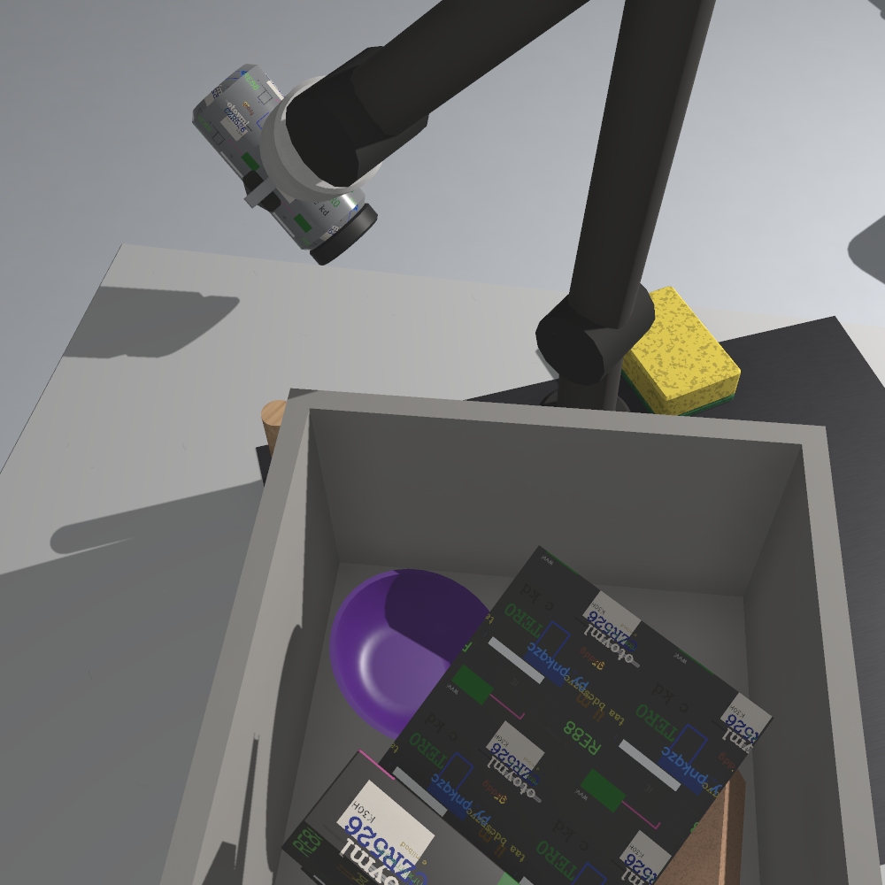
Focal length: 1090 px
How far does the bowl at 399,642 lie from the point of view of this shot?
A) 0.138 m B) 0.631 m C) 0.295 m D) 0.064 m
B) 0.631 m

Can you tell how far pixel 182,620 is from the camera?
A) 3.172 m B) 1.520 m C) 0.728 m D) 6.622 m
C) 0.728 m

Give me the range from the camera to the sponge at 679,362.
A) 0.811 m B) 0.494 m
A) 0.811 m

